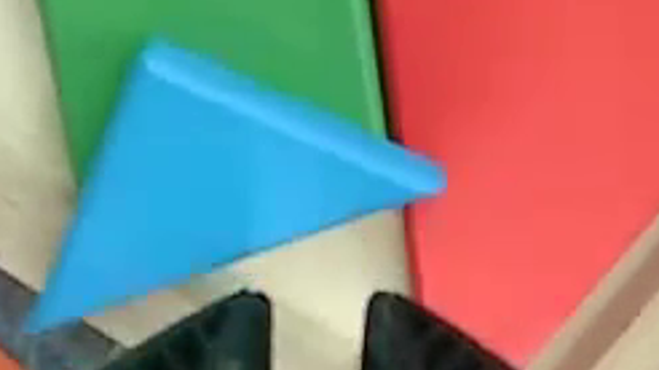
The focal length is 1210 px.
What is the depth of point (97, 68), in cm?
13.1
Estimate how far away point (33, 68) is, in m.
0.138
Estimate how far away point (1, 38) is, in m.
0.137
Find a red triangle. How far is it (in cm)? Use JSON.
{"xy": [590, 14], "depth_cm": 13.0}
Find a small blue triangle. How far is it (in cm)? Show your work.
Location: (221, 167)
Edge pixels: (162, 40), (238, 258)
Span in the image = √((238 - 162)² + (258 - 40)²) = 231 px
True span ≈ 2.5 cm
Distance from the camera = focal length · true span / span in the image = 1210 · 2.5 / 231 = 13.1 cm
